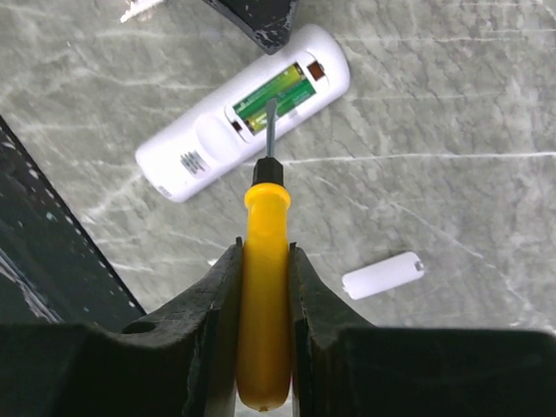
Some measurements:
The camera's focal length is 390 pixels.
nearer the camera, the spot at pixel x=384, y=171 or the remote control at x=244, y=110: the remote control at x=244, y=110
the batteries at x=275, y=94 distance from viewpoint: 22.8cm
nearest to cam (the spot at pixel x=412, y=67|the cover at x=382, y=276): the spot at pixel x=412, y=67
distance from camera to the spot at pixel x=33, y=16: 22.4cm
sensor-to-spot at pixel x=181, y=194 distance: 25.6cm
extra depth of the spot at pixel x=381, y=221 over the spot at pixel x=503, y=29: 5.5cm
